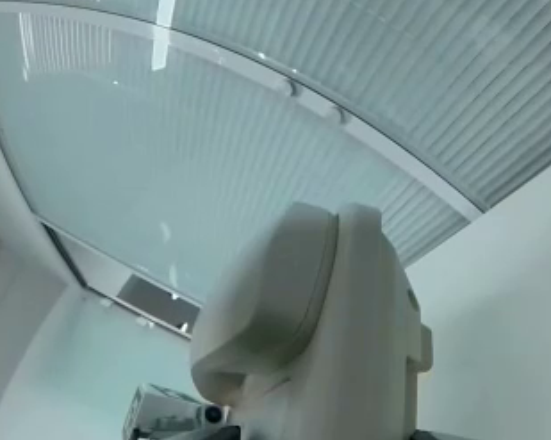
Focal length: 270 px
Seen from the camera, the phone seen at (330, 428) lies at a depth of 53 mm.
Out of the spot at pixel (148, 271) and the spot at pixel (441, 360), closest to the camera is the spot at pixel (441, 360).
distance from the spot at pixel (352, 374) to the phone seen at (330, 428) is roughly 15 mm
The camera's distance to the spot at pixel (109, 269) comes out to 2063 mm.
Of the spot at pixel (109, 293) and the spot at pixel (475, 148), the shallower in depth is the spot at pixel (475, 148).
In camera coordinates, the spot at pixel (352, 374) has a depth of 59 mm.
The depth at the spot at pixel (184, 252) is 958 mm.
